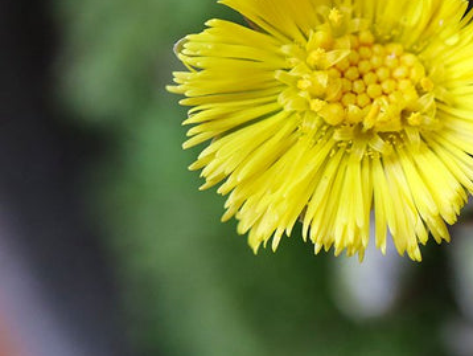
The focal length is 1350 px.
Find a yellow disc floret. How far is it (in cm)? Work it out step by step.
Location: (361, 78)
Edges: (290, 48), (432, 119)
Size in pixels = √((432 - 290)² + (119 - 48)²) = 159 px
Real size ≈ 1.1 cm
Depth = focal length × real size / size in pixels = 1350 × 1.1 / 159 = 9.3 cm
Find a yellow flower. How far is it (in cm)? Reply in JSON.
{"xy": [349, 94], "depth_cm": 9.1}
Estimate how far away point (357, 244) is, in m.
0.085
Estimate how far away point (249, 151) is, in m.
0.088
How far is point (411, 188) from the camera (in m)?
0.087
